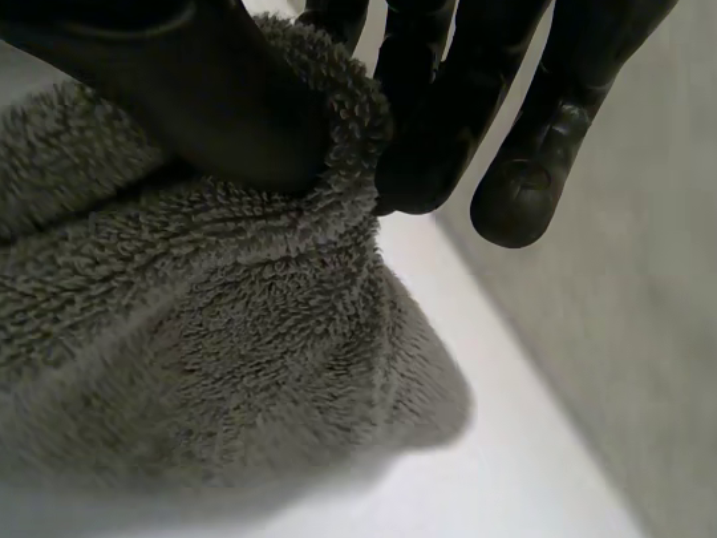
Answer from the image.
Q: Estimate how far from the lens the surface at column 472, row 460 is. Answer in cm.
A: 36.8 centimetres.
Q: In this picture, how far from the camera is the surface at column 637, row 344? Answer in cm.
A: 58.2 centimetres.
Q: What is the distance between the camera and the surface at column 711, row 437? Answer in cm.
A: 56.1 centimetres.
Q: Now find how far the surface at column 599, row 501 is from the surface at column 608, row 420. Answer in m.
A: 0.117 metres.
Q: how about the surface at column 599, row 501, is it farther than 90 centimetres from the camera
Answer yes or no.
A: No.
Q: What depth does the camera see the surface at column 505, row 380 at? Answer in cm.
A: 51.0 centimetres.
